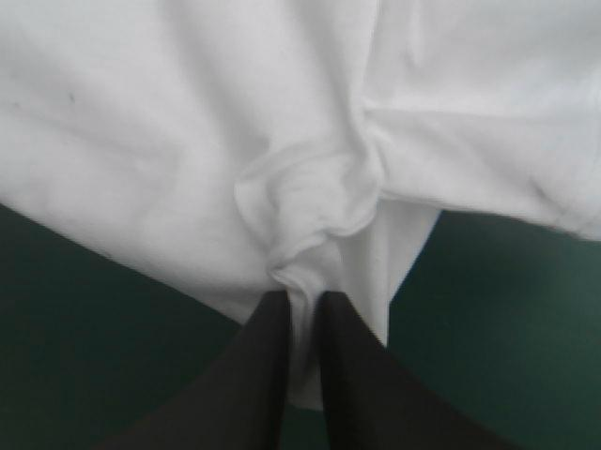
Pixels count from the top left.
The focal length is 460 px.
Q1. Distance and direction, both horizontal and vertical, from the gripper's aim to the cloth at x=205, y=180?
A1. Left 0.032 m; up 0.027 m

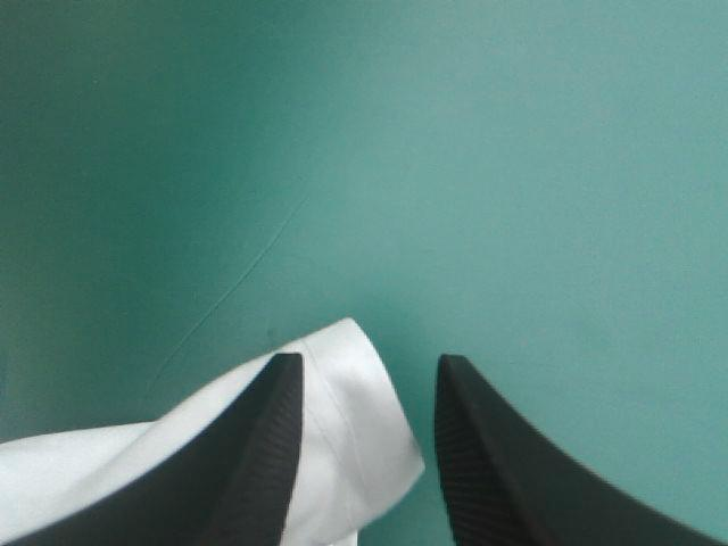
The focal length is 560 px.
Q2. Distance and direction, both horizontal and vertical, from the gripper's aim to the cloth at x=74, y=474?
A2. Left 0.090 m; down 0.054 m

